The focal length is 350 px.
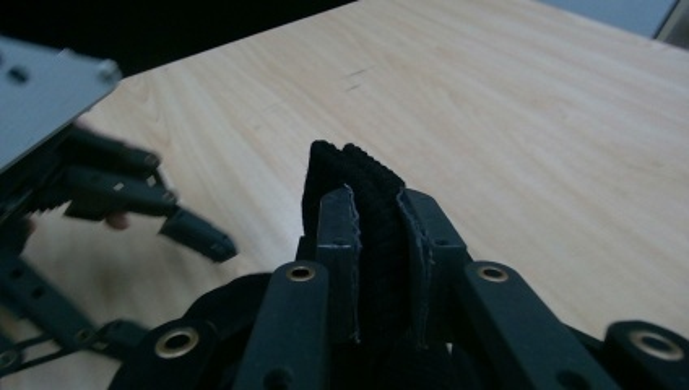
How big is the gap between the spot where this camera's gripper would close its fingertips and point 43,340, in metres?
0.131

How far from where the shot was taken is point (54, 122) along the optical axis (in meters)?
0.124

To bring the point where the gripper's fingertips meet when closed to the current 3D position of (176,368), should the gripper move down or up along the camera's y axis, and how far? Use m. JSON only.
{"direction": "down", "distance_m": 0.016}

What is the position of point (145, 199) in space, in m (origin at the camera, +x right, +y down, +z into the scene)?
(-0.097, 0.002, 0.172)

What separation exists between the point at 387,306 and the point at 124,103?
36.0 cm

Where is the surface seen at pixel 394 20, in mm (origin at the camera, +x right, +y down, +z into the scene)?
(62, -215, 429)

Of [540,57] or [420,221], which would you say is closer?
[420,221]

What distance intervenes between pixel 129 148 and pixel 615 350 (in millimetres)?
199

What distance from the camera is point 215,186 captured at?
26.3cm

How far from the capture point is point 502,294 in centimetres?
6.0

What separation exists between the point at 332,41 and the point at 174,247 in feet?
0.941

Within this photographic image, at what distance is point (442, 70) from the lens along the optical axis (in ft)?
1.147

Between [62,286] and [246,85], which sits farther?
[246,85]

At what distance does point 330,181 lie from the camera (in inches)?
4.31

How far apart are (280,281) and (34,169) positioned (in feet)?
0.462

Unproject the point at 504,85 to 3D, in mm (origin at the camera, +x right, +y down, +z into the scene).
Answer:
(151, -103, 328)

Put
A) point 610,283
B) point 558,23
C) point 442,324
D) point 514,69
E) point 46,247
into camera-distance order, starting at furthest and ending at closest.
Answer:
1. point 558,23
2. point 514,69
3. point 46,247
4. point 610,283
5. point 442,324

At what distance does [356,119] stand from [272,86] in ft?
0.327

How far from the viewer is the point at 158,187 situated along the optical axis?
0.590 ft

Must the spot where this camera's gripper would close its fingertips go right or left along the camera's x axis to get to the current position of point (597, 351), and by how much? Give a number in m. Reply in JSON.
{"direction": "right", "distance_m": 0.032}

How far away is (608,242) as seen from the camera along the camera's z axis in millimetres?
214

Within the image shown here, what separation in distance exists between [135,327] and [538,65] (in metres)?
0.392

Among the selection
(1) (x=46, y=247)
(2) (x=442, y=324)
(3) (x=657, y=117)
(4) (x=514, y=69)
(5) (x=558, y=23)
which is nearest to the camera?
(2) (x=442, y=324)

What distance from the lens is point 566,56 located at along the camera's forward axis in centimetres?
35.8

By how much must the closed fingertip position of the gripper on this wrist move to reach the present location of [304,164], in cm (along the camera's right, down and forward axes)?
(-3.8, -3.2, 16.0)

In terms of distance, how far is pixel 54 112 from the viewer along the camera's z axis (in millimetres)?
123

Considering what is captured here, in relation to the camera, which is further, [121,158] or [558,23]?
[558,23]
